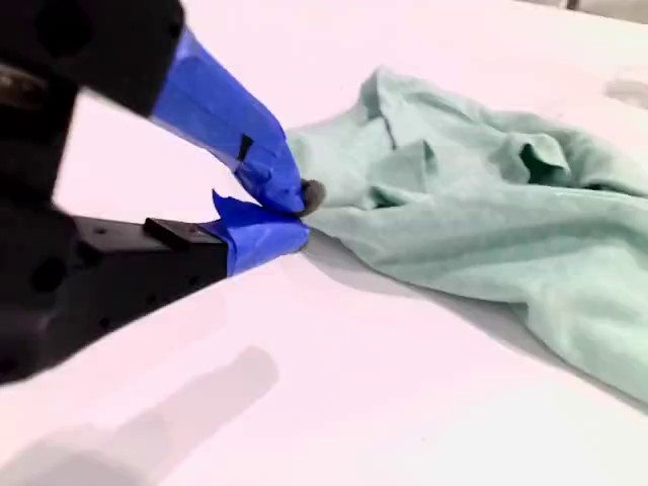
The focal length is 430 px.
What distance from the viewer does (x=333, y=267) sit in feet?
0.58

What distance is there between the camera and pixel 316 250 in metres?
0.19

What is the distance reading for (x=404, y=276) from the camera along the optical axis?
170 mm

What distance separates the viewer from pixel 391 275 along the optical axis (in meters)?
0.17

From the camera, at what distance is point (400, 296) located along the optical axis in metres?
0.17
